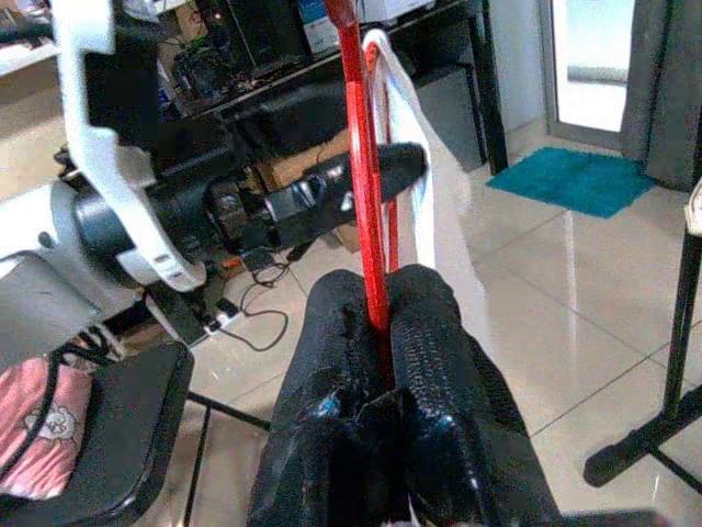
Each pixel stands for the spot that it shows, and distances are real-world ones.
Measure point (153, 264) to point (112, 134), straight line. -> The segment joining point (153, 264) and point (112, 134) has a length of 5.5 cm.
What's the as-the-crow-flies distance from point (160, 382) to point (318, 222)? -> Between point (160, 382) and point (318, 222), the distance is 94.9 cm.
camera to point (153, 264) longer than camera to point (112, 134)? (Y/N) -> Y.
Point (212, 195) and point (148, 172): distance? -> The estimated distance from point (148, 172) to point (212, 195) is 2.4 cm.
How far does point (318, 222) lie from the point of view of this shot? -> The camera is separated from point (318, 222) by 18.3 cm.
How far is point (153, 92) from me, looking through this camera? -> From the viewpoint of this photo, point (153, 92) is 14.5 cm away.
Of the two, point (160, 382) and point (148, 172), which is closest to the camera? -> Between point (160, 382) and point (148, 172), the one more in the foreground is point (148, 172).
